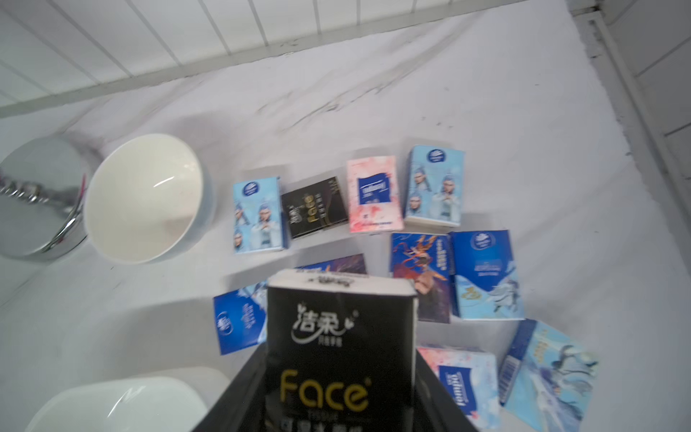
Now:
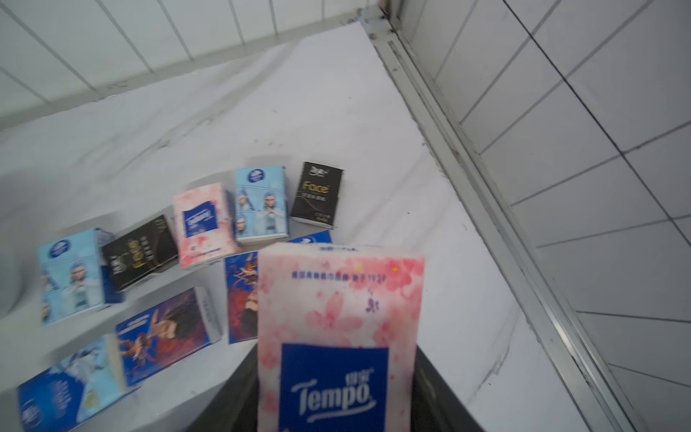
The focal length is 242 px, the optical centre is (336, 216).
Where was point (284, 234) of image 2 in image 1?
[456, 224]
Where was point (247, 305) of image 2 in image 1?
[416, 285]
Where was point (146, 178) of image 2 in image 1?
[314, 137]
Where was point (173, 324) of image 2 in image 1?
hidden
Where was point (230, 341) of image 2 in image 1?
hidden
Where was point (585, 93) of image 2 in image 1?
out of view
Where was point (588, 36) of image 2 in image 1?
out of view
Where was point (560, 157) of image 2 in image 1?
out of view
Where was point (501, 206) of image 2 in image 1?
out of view
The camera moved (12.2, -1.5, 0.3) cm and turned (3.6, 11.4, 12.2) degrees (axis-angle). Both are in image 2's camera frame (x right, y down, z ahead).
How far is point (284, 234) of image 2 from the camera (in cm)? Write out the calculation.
In image 1: (456, 224)
Lens distortion: small
With the camera's turn undone = (456, 224) rotated by (-3.6, -11.4, -12.2) degrees = (402, 219)
Parallax in x = 402 - 284 = 118 px
Pixels from centre = 402 - 336 = 66 px
Depth = (focal length · move right - pixels from centre · move ahead) / parallax = (242 · 12.2 - 66 · 0.3) / 118 = (2952.4 - 19.8) / 118 = 2932.6 / 118 = 24.9 cm
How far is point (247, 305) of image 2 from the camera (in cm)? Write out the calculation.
In image 1: (416, 285)
Lens distortion: small
With the camera's turn undone = (416, 285) rotated by (-3.6, -11.4, -12.2) degrees = (380, 285)
Parallax in x = 380 - 247 = 133 px
Pixels from centre = 380 - 336 = 44 px
Depth = (focal length · move right - pixels from centre · move ahead) / parallax = (242 · 12.2 - 44 · 0.3) / 133 = (2952.4 - 13.2) / 133 = 2939.2 / 133 = 22.1 cm
